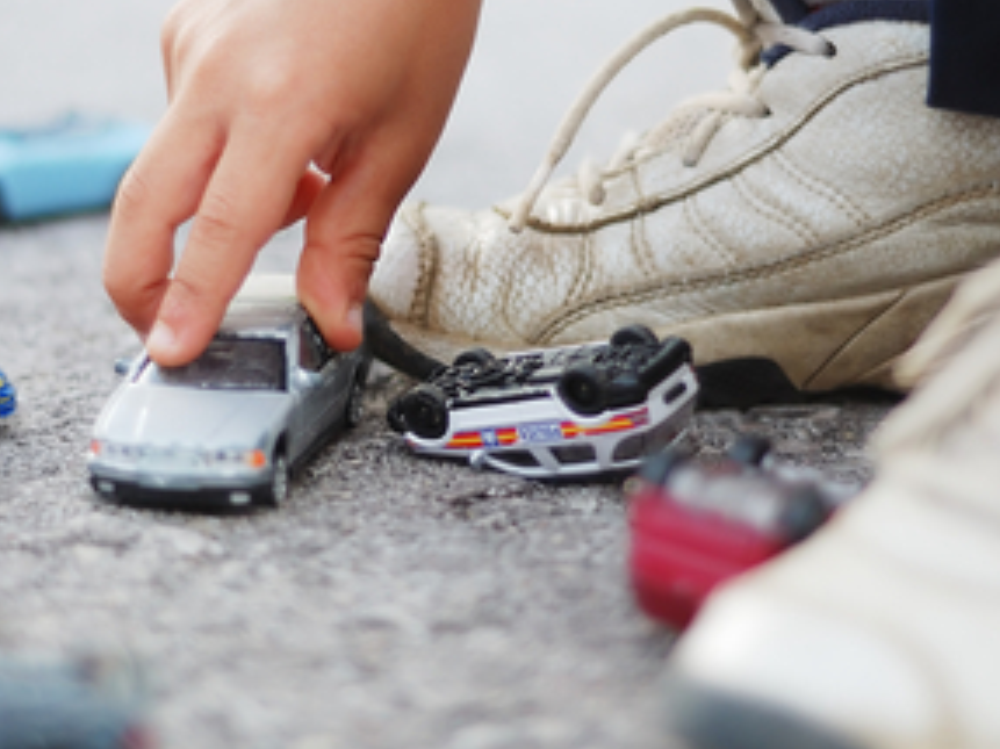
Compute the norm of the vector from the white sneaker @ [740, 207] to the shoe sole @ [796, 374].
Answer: That's roughly 48 millimeters.
